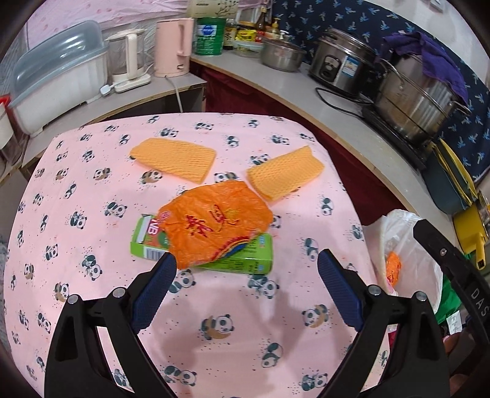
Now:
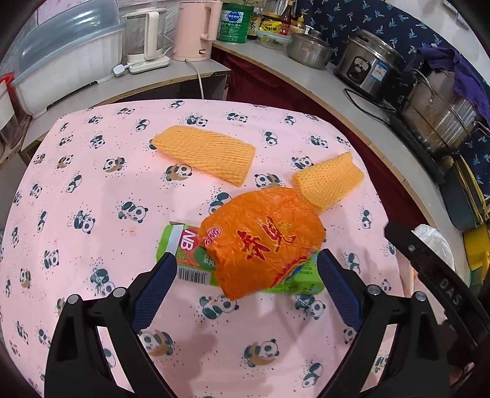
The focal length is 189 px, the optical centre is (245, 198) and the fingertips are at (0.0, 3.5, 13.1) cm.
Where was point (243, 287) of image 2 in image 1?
[186, 258]
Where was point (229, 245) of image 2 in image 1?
[175, 224]
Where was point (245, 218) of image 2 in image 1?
[194, 206]
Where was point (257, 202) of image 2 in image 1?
[208, 194]
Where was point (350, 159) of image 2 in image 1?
[308, 152]
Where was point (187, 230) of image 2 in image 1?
[153, 219]
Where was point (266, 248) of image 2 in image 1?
[210, 229]
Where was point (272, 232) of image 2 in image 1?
[216, 216]
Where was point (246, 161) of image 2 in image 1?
[206, 163]
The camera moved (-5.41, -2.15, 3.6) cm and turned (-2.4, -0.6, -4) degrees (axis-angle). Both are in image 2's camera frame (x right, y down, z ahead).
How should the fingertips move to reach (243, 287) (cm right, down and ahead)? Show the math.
Match in image 1: (186, 258)
Lens distortion: too large to triangulate
Estimated depth ≈ 13.0 cm
Right of the camera ≈ -0.2 cm
Down from the camera ≈ 6.6 cm
From the fingertips = (right, down, depth) - fingertips = (-0.2, 6.6, 13.0) - (0.0, 3.5, 13.1) = (-0.2, 3.1, -0.1) cm
Would closing now pinch that exact spot? no
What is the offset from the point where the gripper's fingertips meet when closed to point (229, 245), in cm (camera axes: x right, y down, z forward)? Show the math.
Match in image 1: (175, 224)
Lens distortion: too large to triangulate
Estimated depth ≈ 13.6 cm
Right of the camera = (x - centre x) * depth / focal length = (229 - 245) * 13.6 / 189 = -1.2 cm
Down from the camera = (y - centre y) * depth / focal length = (245 - 198) * 13.6 / 189 = 3.4 cm
From the fingertips = (right, down, depth) - fingertips = (-1.2, 3.4, 13.6) - (0.0, 3.5, 13.1) = (-1.2, -0.1, 0.5) cm
Would closing now pinch that exact spot? maybe
